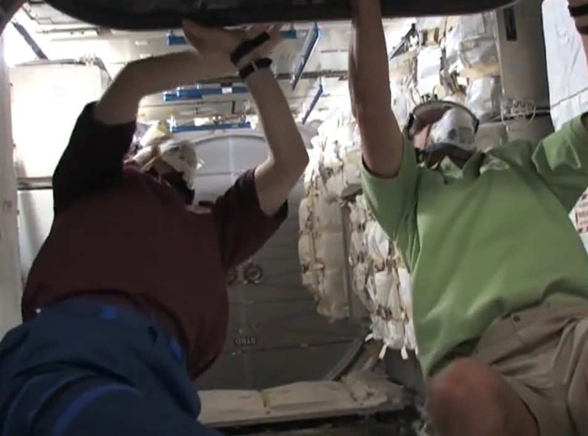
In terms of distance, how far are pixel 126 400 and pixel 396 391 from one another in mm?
3447

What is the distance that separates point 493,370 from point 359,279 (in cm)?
274

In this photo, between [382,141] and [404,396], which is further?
[404,396]

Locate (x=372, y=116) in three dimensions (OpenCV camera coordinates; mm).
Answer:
(152, -196, 1587)

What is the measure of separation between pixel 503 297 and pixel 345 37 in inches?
94.9

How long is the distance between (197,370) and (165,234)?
0.90ft

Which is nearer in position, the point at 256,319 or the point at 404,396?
the point at 404,396

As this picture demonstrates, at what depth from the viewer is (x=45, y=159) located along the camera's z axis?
3756 mm

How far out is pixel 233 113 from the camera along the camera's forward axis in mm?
4973

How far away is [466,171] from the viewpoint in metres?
1.78

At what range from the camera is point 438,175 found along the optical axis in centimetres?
178

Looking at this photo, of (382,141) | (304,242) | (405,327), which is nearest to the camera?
(382,141)

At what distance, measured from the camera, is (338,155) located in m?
4.29

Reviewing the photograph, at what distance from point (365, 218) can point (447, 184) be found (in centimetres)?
218

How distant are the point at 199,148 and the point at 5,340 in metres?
4.13

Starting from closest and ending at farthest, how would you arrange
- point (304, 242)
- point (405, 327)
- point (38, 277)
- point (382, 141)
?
point (38, 277) → point (382, 141) → point (405, 327) → point (304, 242)

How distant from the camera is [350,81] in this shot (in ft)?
5.35

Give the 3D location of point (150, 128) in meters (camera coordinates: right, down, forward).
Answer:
(-0.59, -0.37, 3.39)

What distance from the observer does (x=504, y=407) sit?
1.34 m

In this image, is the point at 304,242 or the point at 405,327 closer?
the point at 405,327

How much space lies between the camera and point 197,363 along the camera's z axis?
153 centimetres

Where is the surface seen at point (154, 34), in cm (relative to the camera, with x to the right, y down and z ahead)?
(-58, -76, 341)

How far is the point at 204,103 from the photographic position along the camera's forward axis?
183 inches
